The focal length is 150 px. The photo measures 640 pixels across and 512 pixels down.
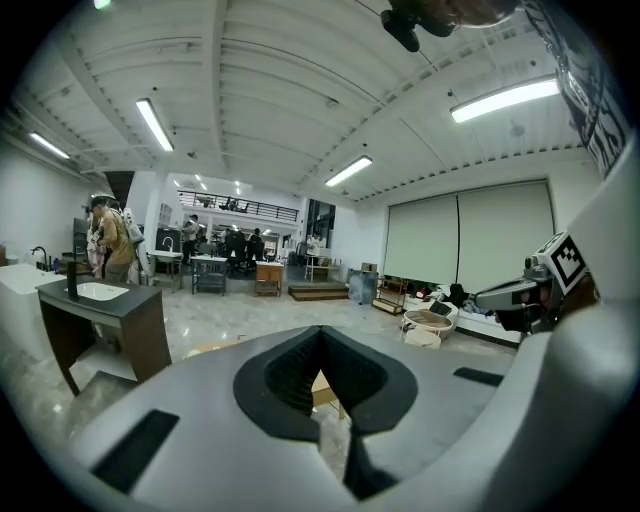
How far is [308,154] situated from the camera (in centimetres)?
249.8

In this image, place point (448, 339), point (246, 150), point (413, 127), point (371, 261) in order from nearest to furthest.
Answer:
1. point (413, 127)
2. point (448, 339)
3. point (246, 150)
4. point (371, 261)

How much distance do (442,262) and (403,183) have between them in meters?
1.949

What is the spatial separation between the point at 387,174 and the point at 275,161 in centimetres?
235.7

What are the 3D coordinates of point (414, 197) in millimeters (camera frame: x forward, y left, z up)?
(2997, -2175, 1316)

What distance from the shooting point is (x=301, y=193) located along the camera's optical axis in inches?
151.41

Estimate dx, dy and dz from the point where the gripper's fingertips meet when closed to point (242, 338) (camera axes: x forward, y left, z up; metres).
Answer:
(1.456, 0.927, -0.951)

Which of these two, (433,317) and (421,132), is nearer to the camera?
(421,132)

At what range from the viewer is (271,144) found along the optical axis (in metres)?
2.229

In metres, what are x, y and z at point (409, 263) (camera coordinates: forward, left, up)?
(3.255, -2.130, -0.201)

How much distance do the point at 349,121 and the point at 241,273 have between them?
4.273m

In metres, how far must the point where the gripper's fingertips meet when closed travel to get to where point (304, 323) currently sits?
2.387

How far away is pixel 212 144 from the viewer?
207.2cm

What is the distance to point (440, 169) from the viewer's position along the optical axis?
2.177 meters

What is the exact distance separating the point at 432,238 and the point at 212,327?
4.217 m

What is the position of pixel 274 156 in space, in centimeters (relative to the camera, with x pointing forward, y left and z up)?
(259.5, 87.4, 193.6)

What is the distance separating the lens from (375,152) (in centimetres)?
219.9

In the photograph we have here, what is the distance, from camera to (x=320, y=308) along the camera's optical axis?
298.3 centimetres

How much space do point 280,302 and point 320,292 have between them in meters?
1.147

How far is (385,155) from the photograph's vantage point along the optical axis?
2.227m

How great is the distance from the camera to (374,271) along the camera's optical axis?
386.0cm

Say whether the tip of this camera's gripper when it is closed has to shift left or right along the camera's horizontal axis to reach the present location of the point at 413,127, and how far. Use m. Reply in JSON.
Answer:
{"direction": "right", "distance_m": 1.257}

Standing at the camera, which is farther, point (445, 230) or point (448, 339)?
point (445, 230)

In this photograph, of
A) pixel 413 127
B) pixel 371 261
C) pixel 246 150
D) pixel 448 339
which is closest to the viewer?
pixel 413 127

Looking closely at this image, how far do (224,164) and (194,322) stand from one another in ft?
9.905

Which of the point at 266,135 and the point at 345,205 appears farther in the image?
the point at 345,205

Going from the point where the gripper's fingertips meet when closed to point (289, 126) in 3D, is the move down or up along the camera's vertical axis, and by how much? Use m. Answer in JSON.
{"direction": "up", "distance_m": 1.937}
